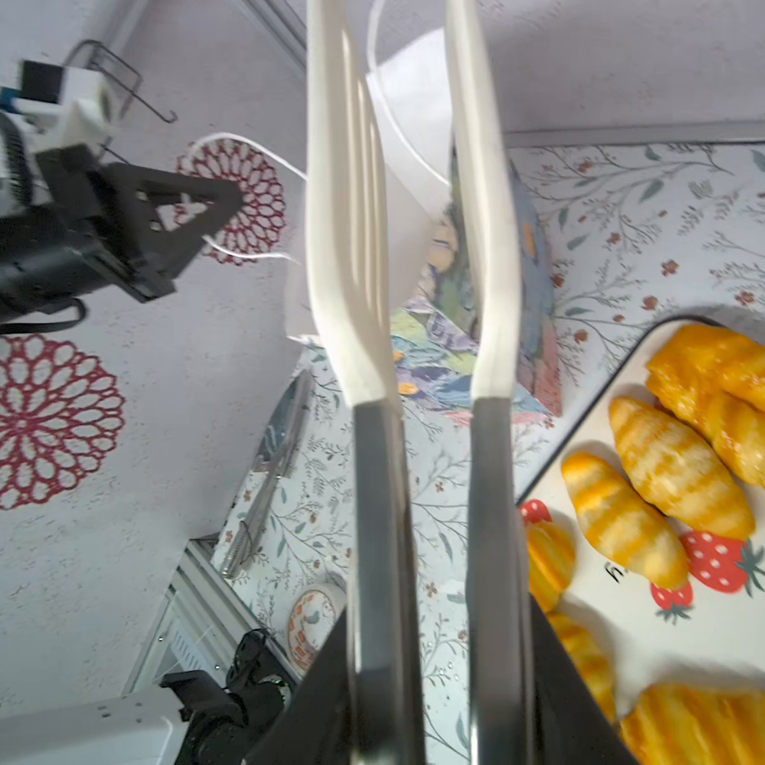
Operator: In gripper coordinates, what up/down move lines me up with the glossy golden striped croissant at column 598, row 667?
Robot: down 26.4 cm
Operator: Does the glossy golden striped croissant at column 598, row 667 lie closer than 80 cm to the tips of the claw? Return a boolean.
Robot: true
